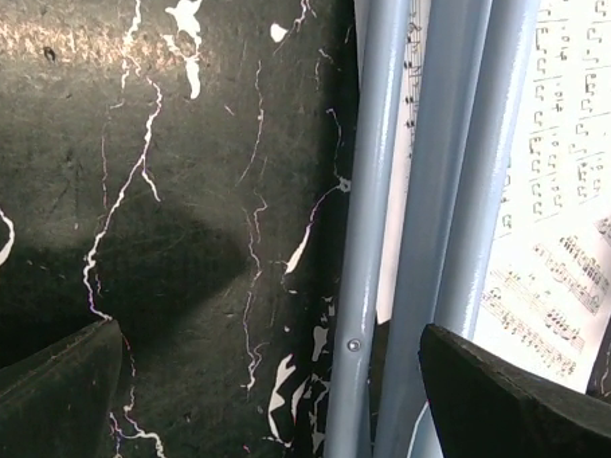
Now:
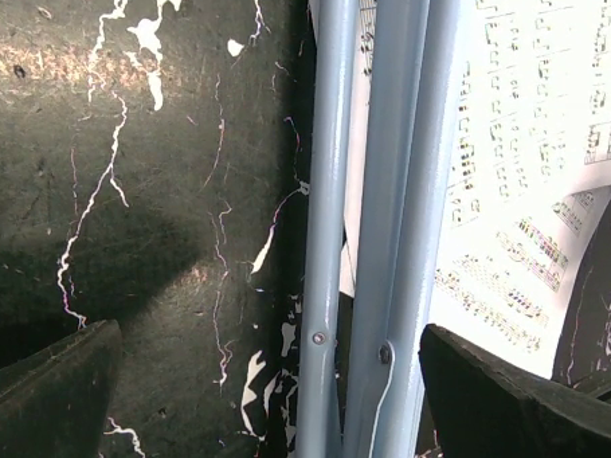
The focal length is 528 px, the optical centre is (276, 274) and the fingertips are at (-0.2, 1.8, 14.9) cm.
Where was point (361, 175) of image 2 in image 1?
[406, 175]
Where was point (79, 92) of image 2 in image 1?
[112, 77]
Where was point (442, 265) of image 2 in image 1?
[487, 279]
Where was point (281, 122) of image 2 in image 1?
[323, 114]
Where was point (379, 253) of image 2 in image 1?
[423, 263]
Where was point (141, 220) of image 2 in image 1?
[173, 216]
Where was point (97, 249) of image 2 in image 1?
[125, 245]
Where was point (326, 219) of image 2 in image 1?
[368, 221]
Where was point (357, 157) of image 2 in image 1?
[402, 157]
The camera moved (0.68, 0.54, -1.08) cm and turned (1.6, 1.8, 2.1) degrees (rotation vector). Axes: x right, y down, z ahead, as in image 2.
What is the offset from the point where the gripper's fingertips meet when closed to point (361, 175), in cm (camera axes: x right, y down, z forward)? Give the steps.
Same point in image 1: (406, 175)
Lens distortion: small
Corrected for the turn = (406, 175) rotated by (-1.6, -1.8, -2.1) degrees = (385, 186)
Parallax in x = 385 - 361 = 24 px
Pixels from centre = 385 - 276 = 109 px
Depth = (focal length × move right - pixels from centre × move ahead) / parallax = (528 × 0.68 - 109 × (-1.08)) / 24 = (359.04 - (-117.72)) / 24 = 476.76 / 24 = 19.9 cm
Right of the camera = (x - centre x) × depth / focal length = (361 - 276) × 19.9 / 528 = 3.2 cm
Down from the camera = (y - centre y) × depth / focal length = (175 - 274) × 19.9 / 528 = -3.7 cm
Offset = (right, down, depth) - fingertips = (3.2, -3.7, 19.9) - (-0.2, 1.8, 14.9) = (3.4, -5.5, 5.0) cm
Between the fingers? no
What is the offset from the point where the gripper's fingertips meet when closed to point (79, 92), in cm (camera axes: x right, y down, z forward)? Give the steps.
Same point in image 1: (112, 77)
Lens distortion: small
Corrected for the turn = (112, 77) rotated by (-1.6, -1.8, -2.1) degrees = (88, 98)
Parallax in x = 88 - 79 = 9 px, too small to triangulate
Depth by eye ≈ 15.2 cm
Right of the camera = (x - centre x) × depth / focal length = (79 - 276) × 15.2 / 528 = -5.7 cm
Down from the camera = (y - centre y) × depth / focal length = (92 - 274) × 15.2 / 528 = -5.2 cm
Offset = (right, down, depth) - fingertips = (-5.7, -5.2, 15.2) - (-0.2, 1.8, 14.9) = (-5.5, -7.0, 0.3) cm
Between the fingers? no
